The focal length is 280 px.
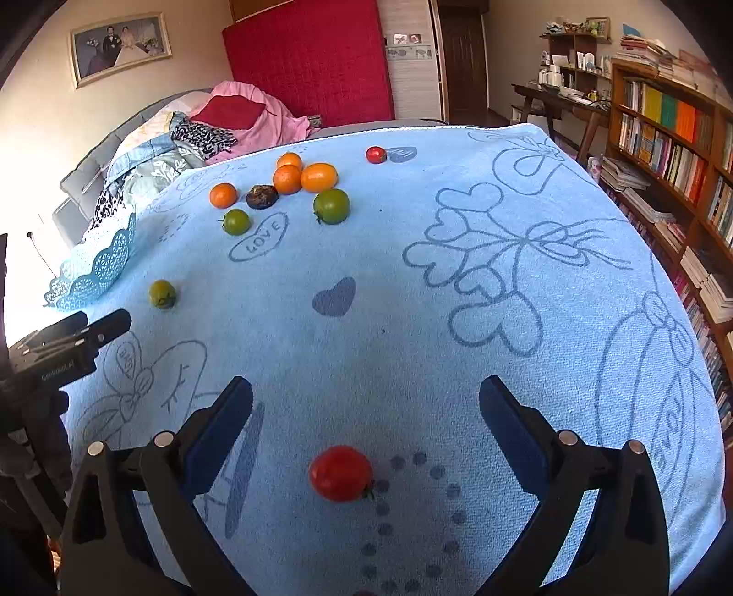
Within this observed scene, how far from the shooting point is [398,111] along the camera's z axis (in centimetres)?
265.3

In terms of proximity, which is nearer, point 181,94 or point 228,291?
point 228,291

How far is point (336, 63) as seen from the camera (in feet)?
7.032

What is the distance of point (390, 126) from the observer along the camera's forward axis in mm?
1799

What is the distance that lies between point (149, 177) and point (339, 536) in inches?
48.68

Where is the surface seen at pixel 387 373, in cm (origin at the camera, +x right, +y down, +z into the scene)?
(1.4, 4.2, 15.7)

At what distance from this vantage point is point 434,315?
177 millimetres

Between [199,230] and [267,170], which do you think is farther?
[267,170]

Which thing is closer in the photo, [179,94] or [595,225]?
[595,225]

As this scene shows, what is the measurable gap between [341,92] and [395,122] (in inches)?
40.19

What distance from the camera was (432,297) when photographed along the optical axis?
18.7cm

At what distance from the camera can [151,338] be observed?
0.204m

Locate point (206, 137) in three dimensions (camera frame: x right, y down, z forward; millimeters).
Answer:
(-777, -805, 1067)

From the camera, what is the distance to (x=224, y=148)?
1.094 meters

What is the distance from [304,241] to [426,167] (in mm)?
184

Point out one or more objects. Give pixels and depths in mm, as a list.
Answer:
- red tomato (341, 472): 107 mm

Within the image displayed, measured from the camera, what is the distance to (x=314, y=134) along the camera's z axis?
1.914 meters

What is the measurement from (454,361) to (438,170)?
248 millimetres
